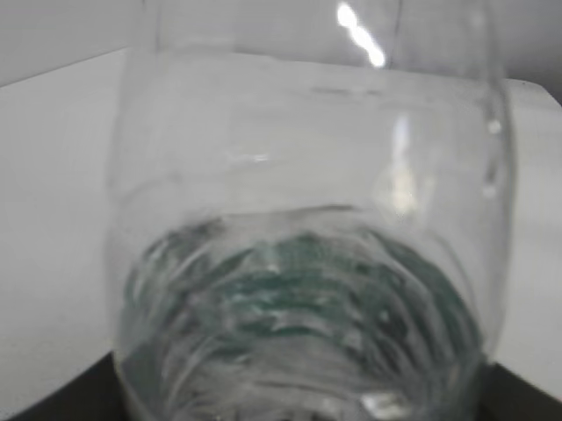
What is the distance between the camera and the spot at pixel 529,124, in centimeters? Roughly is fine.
46 cm
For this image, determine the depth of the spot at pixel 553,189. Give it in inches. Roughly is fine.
13 in
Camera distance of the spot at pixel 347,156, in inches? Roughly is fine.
15 in
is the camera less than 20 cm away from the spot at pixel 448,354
Yes
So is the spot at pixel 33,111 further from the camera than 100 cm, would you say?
No
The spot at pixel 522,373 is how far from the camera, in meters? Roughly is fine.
0.18 m
